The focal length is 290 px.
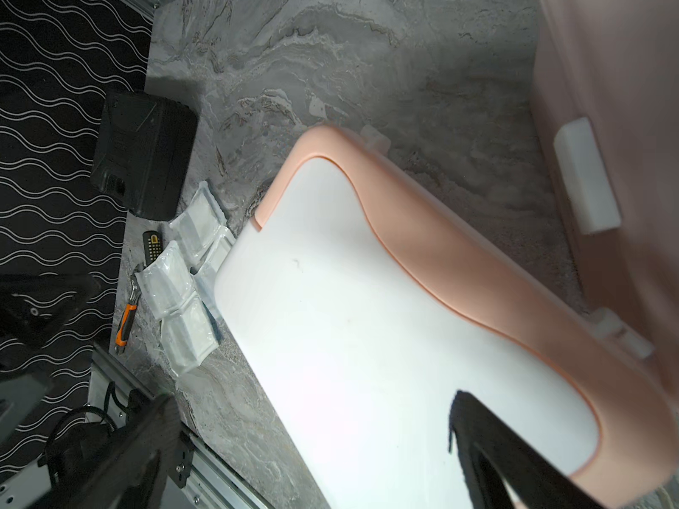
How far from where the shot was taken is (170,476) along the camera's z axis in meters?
0.445

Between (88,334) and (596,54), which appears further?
(88,334)

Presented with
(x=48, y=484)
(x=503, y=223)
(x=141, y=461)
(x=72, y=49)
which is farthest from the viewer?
(x=72, y=49)

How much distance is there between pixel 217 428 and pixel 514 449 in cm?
46.0

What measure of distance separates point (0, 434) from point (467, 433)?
0.238 meters

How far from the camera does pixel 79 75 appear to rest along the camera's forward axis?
50.9cm

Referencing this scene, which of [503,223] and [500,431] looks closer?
[500,431]

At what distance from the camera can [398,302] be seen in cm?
15.1

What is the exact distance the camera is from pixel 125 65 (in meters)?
0.568

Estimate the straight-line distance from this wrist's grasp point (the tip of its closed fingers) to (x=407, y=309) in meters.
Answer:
0.071

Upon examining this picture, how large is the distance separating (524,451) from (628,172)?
10.1 centimetres

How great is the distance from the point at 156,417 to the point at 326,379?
10.2 cm

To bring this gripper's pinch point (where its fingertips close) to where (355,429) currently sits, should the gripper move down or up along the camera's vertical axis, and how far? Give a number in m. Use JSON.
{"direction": "down", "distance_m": 0.042}

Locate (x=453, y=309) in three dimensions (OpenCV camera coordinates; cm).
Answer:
(5.3, 2.4, 14.0)

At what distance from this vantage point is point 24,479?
1.126 ft

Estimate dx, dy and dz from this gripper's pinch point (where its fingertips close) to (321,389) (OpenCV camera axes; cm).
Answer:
(-0.5, 2.5, 7.4)

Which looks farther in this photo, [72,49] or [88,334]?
[88,334]

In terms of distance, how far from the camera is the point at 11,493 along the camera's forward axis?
330 millimetres

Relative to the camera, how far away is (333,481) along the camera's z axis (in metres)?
0.166

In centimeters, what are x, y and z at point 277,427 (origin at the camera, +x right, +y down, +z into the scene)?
(-8.1, 20.8, 36.6)

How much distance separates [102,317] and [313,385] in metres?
0.704

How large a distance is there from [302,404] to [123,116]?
1.840ft

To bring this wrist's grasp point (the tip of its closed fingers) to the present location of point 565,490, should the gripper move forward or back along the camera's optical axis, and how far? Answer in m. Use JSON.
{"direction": "back", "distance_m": 0.034}

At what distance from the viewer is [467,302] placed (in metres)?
0.138

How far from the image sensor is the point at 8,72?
17.14 inches

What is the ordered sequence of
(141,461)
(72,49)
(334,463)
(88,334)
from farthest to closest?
(88,334), (72,49), (334,463), (141,461)

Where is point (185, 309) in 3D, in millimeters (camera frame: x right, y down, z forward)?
(-254, 84, 451)
